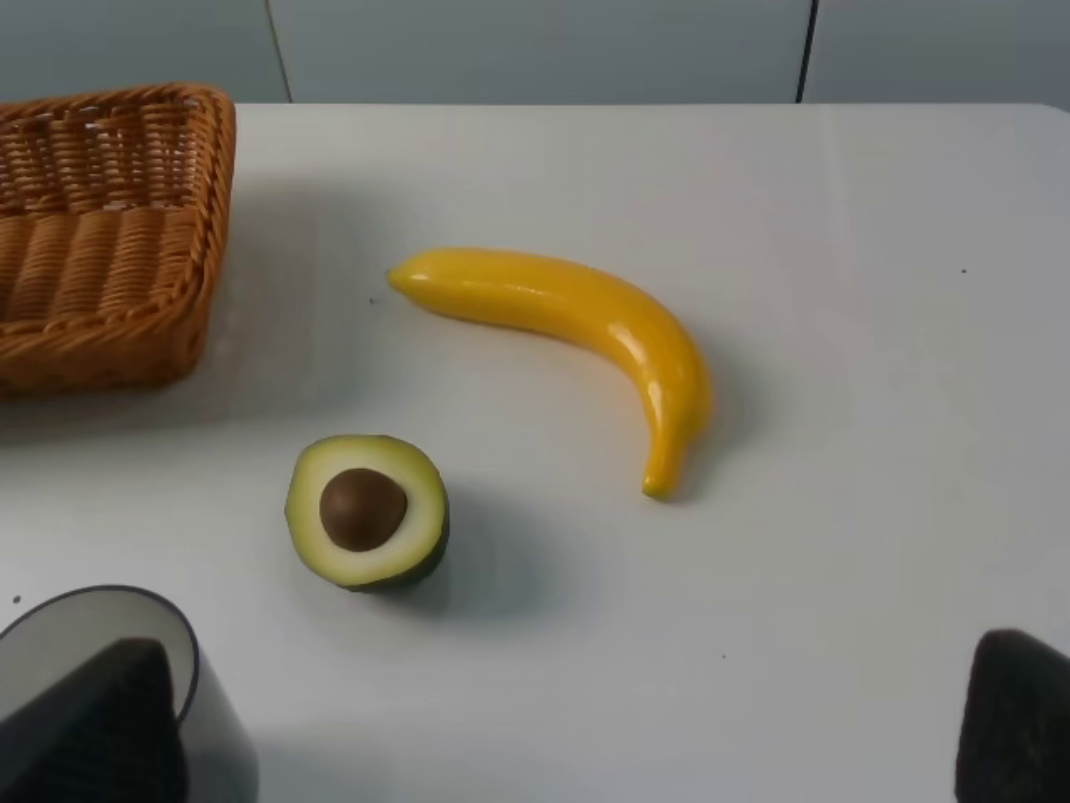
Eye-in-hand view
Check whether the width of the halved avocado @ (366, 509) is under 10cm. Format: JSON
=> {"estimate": true}
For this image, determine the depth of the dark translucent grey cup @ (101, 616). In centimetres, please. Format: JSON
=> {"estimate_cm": 31.5}
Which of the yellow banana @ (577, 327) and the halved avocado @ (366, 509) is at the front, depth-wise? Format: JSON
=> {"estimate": "halved avocado"}
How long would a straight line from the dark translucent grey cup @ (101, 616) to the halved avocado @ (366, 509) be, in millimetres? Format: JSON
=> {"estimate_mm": 107}
